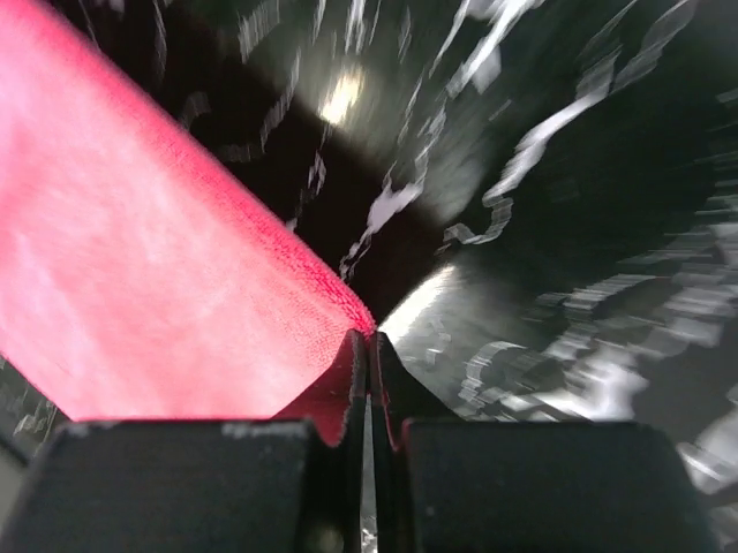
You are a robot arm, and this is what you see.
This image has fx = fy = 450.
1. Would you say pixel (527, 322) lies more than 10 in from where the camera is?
Nope.
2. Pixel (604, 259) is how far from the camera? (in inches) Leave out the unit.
7.4
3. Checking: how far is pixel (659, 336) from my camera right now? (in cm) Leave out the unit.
19.0
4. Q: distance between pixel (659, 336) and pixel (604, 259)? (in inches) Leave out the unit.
1.6
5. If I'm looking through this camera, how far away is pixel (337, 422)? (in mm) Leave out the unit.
76
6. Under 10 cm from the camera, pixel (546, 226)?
Nope.
